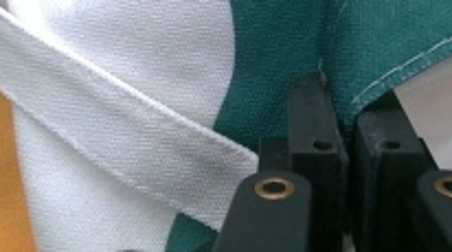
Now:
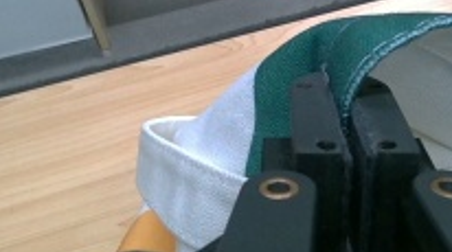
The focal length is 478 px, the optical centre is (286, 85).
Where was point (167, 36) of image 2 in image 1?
hidden
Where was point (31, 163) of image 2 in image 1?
out of view
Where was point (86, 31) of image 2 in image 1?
out of view
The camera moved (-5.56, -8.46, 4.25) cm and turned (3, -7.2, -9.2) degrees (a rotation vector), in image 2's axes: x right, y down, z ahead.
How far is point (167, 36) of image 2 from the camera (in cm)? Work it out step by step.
Match in image 1: hidden, so can't triangulate
Estimated depth: about 154.7 cm
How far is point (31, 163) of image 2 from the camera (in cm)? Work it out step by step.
Match in image 1: out of view, so can't triangulate
Estimated depth: about 38.0 cm
